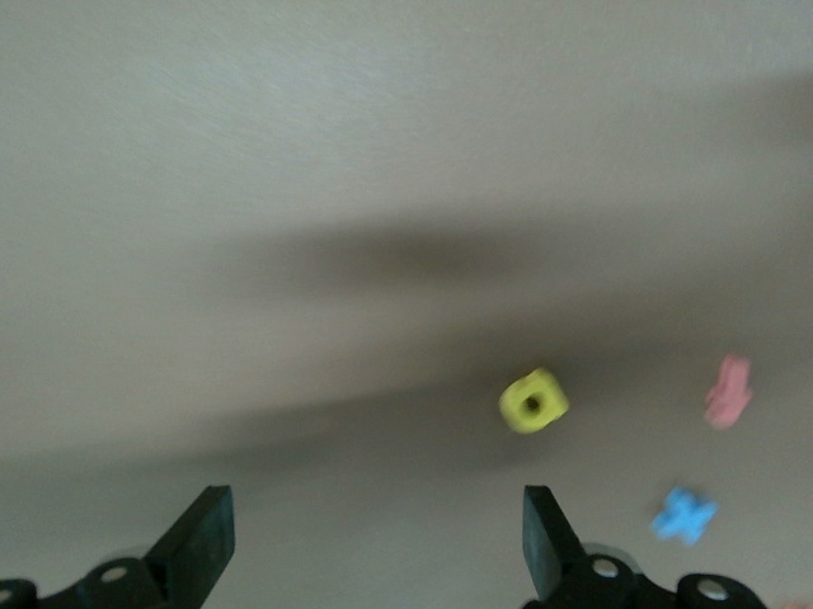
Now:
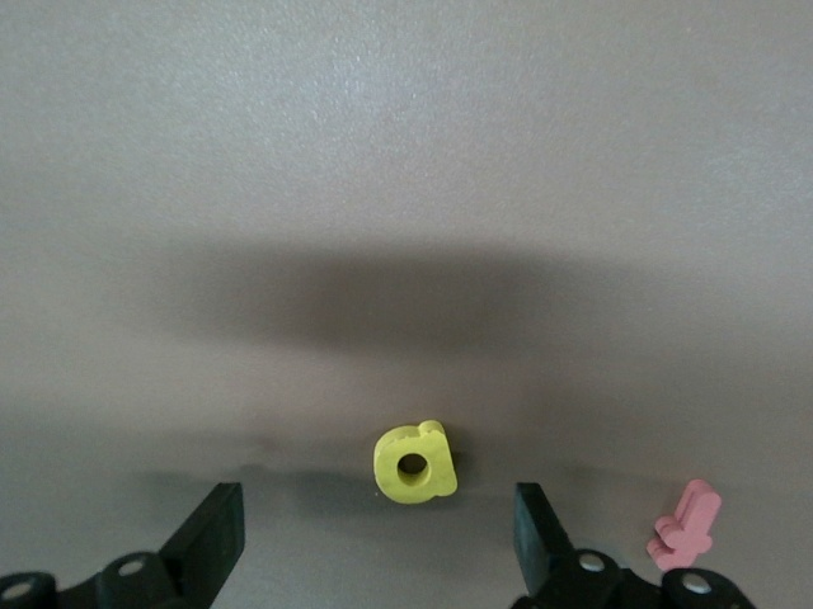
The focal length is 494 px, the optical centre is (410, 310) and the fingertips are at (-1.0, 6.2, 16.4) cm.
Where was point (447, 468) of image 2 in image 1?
[557, 397]
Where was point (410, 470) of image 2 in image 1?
[532, 406]
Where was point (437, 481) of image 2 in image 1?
[552, 409]
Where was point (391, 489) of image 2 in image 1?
[522, 423]
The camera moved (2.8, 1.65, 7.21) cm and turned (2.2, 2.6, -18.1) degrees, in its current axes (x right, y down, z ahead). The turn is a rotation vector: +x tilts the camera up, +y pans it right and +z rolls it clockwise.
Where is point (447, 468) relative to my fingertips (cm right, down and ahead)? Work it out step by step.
Same point in image 1: (557, 397)
Lens distortion: small
With the camera's turn undone = (557, 397) rotated by (-2.2, -2.6, 18.1) degrees = (497, 453)
Parallax in x = 497 - 447 = 50 px
Pixels from centre = 497 - 410 = 87 px
Depth = (focal length * move right - pixels from centre * move ahead) / parallax = (494 * 2.8 - 87 * 7.21) / 50 = (1383.2 - 627.27) / 50 = 755.93 / 50 = 15.1 cm
Right of the camera = (x - centre x) * depth / focal length = (447 - 410) * 15.1 / 494 = 1.1 cm
Down from the camera = (y - centre y) * depth / focal length = (468 - 310) * 15.1 / 494 = 4.8 cm
Offset = (right, down, depth) - fingertips = (1.1, 4.8, 15.1) - (-1.0, 6.2, 16.4) = (2.1, -1.4, -1.3) cm
Between the fingers? maybe
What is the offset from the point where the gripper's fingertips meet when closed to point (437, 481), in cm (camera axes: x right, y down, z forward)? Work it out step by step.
Same point in image 1: (552, 409)
Lens distortion: small
With the camera's turn undone = (552, 409) rotated by (-2.2, -2.6, 18.1) degrees = (489, 463)
Parallax in x = 489 - 437 = 52 px
Pixels from centre = 489 - 410 = 79 px
Depth = (focal length * move right - pixels from centre * move ahead) / parallax = (494 * 2.8 - 79 * 7.21) / 52 = (1383.2 - 569.59) / 52 = 813.61 / 52 = 15.6 cm
Right of the camera = (x - centre x) * depth / focal length = (437 - 410) * 15.6 / 494 = 0.9 cm
Down from the camera = (y - centre y) * depth / focal length = (481 - 310) * 15.6 / 494 = 5.4 cm
Offset = (right, down, depth) - fingertips = (0.9, 5.4, 15.6) - (-1.0, 6.2, 16.4) = (1.9, -0.8, -0.8) cm
Between the fingers? yes
